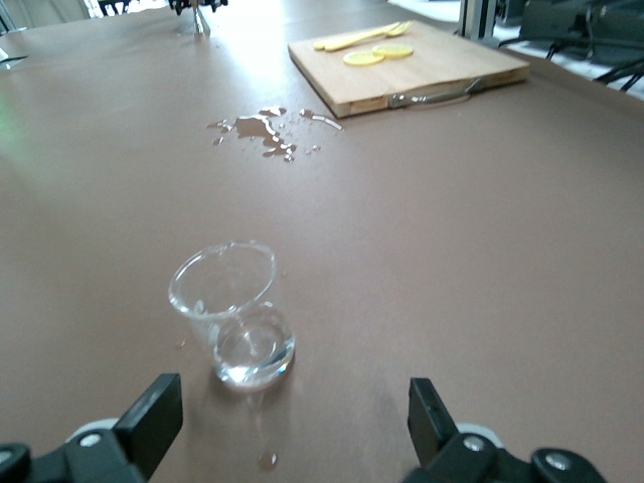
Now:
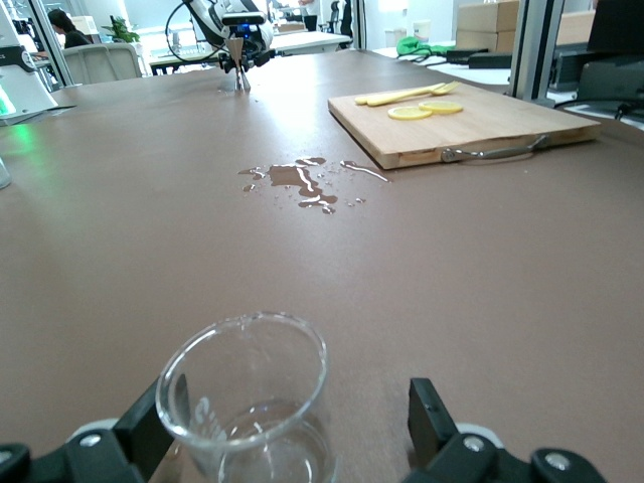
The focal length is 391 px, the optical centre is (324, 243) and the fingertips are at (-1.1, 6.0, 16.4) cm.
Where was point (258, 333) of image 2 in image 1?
[233, 257]
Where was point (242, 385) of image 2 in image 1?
[225, 298]
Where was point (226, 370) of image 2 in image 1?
[212, 288]
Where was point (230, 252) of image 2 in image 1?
[207, 200]
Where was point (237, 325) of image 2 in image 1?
[217, 252]
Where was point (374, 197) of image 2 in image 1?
[328, 144]
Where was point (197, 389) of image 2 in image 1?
[194, 299]
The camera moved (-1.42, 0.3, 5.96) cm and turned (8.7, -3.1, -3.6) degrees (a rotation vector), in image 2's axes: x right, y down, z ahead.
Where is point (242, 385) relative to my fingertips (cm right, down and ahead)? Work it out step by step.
In image 1: (225, 298)
Lens distortion: small
With the camera's turn undone = (225, 298) rotated by (-8.7, 3.1, 3.6) degrees = (239, 353)
Parallax in y = 353 − 385 = -32 px
Pixels from centre = 353 − 243 = 110 px
Depth = (focal length × move down − pixels from centre × move ahead) / parallax = (391 × 0.3 − 110 × 5.96) / (-32) = (117.3 − 655.6) / (-32) = -538.3 / (-32) = 16.8 cm
Right of the camera = (x − centre x) × depth / focal length = (242 − 324) × 16.8 / 391 = -3.5 cm
Down from the camera = (y − centre y) × depth / focal length = (385 − 243) × 16.8 / 391 = 6.1 cm
From the fingertips = (right, down, depth) − fingertips = (-3.5, 6.1, 16.8) − (-1.1, 6.0, 16.4) = (-2.4, 0.1, 0.4) cm
If I closed now, would that point be between the fingertips? maybe
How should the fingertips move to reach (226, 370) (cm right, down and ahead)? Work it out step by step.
In image 1: (212, 288)
Lens distortion: small
With the camera's turn undone = (212, 288) rotated by (-8.7, 3.1, 3.6) degrees = (227, 342)
Parallax in y = 342 − 370 = -28 px
Pixels from centre = 342 − 243 = 99 px
Depth = (focal length × move down − pixels from centre × move ahead) / parallax = (391 × 0.3 − 99 × 5.96) / (-28) = (117.3 − 590.04) / (-28) = -472.74 / (-28) = 16.9 cm
Right of the camera = (x − centre x) × depth / focal length = (226 − 324) × 16.9 / 391 = -4.2 cm
Down from the camera = (y − centre y) × depth / focal length = (370 − 243) × 16.9 / 391 = 5.5 cm
From the fingertips = (right, down, depth) − fingertips = (-4.2, 5.5, 16.9) − (-1.1, 6.0, 16.4) = (-3.1, -0.5, 0.5) cm
If I closed now, would that point be between the fingertips? maybe
